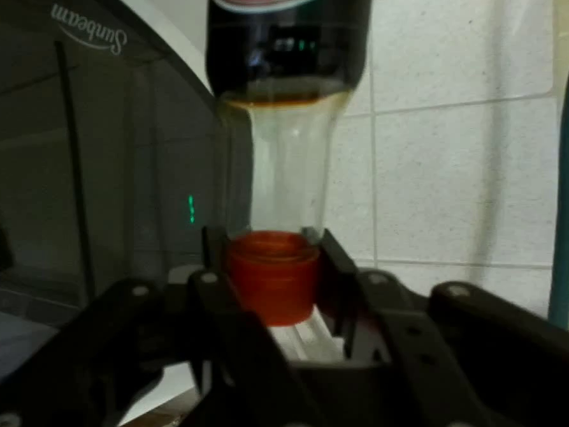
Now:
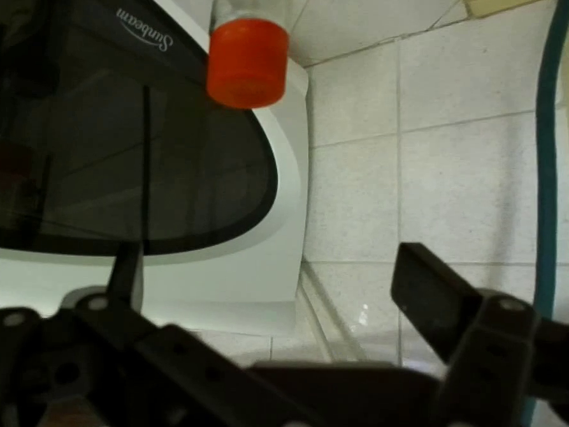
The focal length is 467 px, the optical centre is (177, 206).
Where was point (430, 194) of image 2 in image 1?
[408, 186]
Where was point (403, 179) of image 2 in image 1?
[378, 169]
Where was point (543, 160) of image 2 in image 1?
[566, 186]
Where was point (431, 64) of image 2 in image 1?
[409, 34]
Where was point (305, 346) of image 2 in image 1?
hidden
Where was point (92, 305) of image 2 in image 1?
on the gripper
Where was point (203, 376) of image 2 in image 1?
on the gripper
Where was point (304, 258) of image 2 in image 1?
hidden
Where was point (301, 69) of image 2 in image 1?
hidden
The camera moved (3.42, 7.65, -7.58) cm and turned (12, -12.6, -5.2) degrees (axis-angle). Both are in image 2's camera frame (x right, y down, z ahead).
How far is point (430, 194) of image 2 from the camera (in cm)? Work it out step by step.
In image 1: (408, 186)
Lens distortion: small
Without the rotation = (408, 186) rotated by (-12, 12.6, 5.2) degrees = (557, 320)
Shift in x = 557 - 430 = 127 px
Pixels from centre = 557 - 177 = 380 px
Depth = (focal length · move right - pixels from centre · move ahead) / shift = (467 · 3.42 - 380 · (-7.58)) / 127 = (1597.14 - (-2880.4)) / 127 = 4477.54 / 127 = 35.3 cm
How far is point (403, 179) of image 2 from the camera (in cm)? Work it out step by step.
In image 1: (378, 169)
Lens distortion: small
Without the rotation = (378, 169) rotated by (-12, 12.6, 5.2) degrees = (516, 295)
Shift in y = 295 - 179 = 116 px
Pixels from centre = 295 - 206 = 89 px
Depth = (focal length · move down - pixels from centre · move ahead) / shift = (467 · 7.65 - 89 · (-7.58)) / 116 = (3572.55 - (-674.62)) / 116 = 4247.17 / 116 = 36.6 cm
